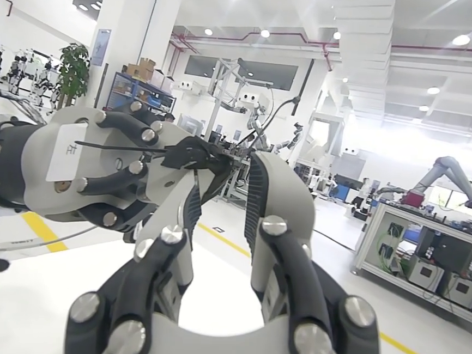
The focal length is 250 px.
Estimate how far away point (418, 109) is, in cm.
610.3
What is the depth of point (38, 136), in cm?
15.3
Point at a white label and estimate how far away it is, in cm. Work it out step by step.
Position in the image: (66, 152)
Opposite edges: (59, 181), (73, 123)
Apparent size = √((73 - 59)² + (181 - 123)²) = 60 px
Actual size ≈ 3.7 cm
Depth = focal length × actual size / apparent size = 250 × 3.7 / 60 = 15.4 cm
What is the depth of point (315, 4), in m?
4.48
